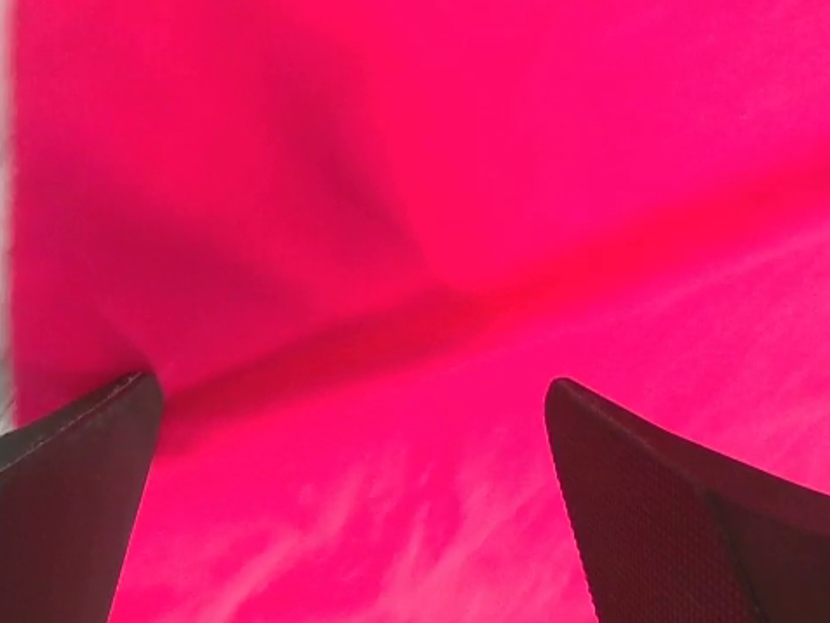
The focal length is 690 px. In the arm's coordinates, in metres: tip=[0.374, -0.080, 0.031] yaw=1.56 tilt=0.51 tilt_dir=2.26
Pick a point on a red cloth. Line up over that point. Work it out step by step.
Red cloth: pixel (378, 159)
Going straight down, the gripper lands at: (329, 367)
Gap right in the picture ≈ 0.013 m
Gap up in the picture ≈ 0.046 m
Picture right, in the arm's axes = (cos(yaw), sin(yaw)) = (cos(1.56), sin(1.56)) = (0.011, 1.000)
Picture up, in the arm's axes = (-sin(yaw), cos(yaw)) = (-1.000, 0.011)
Move = gap right × picture right + gap up × picture up = 0.013 × (0.011, 1.000) + 0.046 × (-1.000, 0.011) = (-0.046, 0.014) m
Target = tip + move = (0.374, -0.080) + (-0.046, 0.014) = (0.328, -0.066) m
Length of the move = √((-0.046)² + 0.014²) = 0.048 m
Lined up to begin with (within 0.02 m)? 0.048 ≥ 0.02, so no
